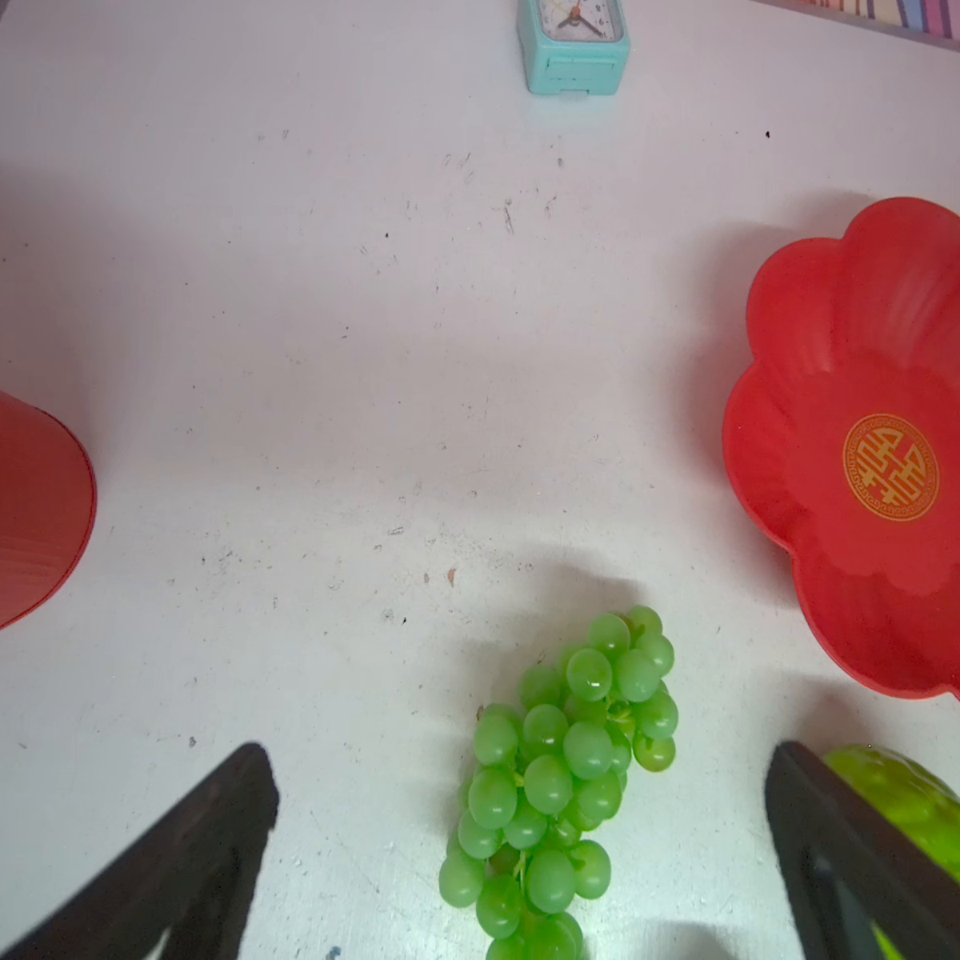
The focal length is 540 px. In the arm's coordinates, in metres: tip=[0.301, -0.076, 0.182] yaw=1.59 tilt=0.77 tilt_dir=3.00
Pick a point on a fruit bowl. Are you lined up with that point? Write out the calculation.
Fruit bowl: at (959, 451)
Spot straight below the gripper: (461, 691)
Offset right in the picture ≈ 0.291 m
Offset up in the picture ≈ 0.122 m
Picture right, in the arm's axes = (cos(yaw), sin(yaw)) = (cos(1.59), sin(1.59)) = (-0.019, 1.000)
Picture up, in the arm's axes = (-sin(yaw), cos(yaw)) = (-1.000, -0.019)
Move = offset right * picture right + offset up * picture up = 0.291 * (-0.019, 1.000) + 0.122 * (-1.000, -0.019) = (-0.128, 0.289) m
New position = tip + move = (0.301, -0.076) + (-0.128, 0.289) = (0.173, 0.213) m
Length of the move = sqrt((-0.128)^2 + 0.289^2) = 0.316 m
Lined up (within 0.02 m)? 0.316 >= 0.02, so no
